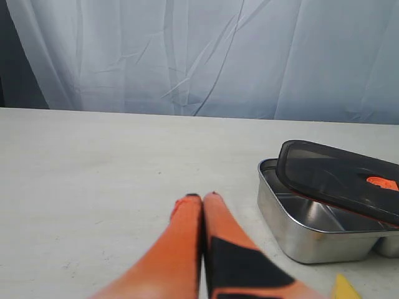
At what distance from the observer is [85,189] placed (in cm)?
44.0

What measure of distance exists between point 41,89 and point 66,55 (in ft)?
0.33

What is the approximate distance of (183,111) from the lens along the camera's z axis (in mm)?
786

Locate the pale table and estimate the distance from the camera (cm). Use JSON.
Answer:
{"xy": [94, 187], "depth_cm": 44.6}

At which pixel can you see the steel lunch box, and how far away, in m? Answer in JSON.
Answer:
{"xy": [299, 239], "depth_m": 0.338}

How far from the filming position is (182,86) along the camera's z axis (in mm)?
757

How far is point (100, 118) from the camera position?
2.160 feet

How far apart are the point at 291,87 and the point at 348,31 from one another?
0.609 feet

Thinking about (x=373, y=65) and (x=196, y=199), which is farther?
(x=373, y=65)

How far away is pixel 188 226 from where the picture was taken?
0.296 ft

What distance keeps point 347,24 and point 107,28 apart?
22.05 inches

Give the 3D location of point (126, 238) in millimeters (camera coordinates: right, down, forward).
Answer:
(-85, 123, 366)

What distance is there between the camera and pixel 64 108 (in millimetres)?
732

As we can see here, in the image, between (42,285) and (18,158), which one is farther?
(18,158)

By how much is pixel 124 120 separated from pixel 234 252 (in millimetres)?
615

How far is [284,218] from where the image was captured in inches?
13.67

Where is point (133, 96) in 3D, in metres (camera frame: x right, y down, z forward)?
(-0.157, -0.093, 0.743)

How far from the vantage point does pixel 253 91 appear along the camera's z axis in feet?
2.61
